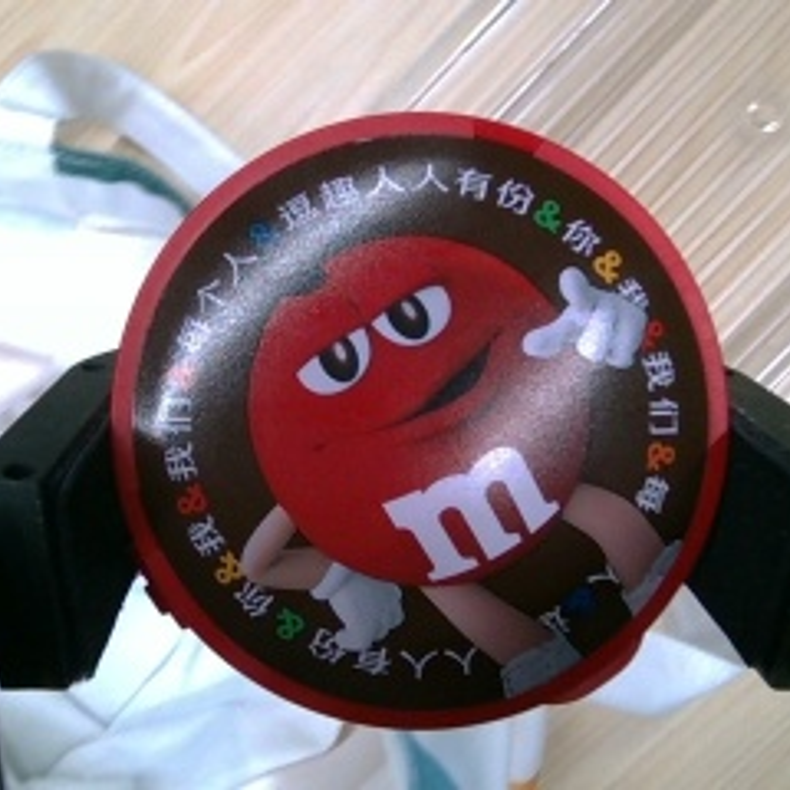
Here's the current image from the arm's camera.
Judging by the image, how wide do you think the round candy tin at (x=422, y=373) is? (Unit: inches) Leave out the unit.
2.6

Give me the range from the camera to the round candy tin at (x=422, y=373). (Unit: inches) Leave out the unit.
2.9

